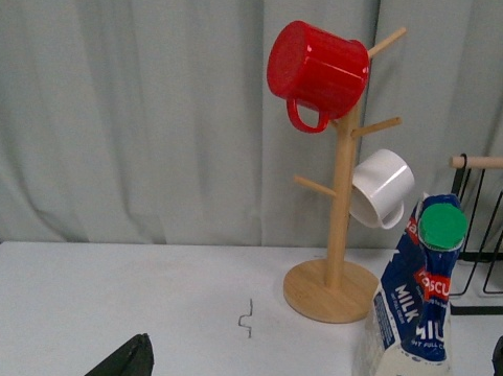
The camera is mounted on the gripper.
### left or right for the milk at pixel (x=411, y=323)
Right.

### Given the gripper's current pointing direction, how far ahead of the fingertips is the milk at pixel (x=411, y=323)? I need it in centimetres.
About 16.5cm.

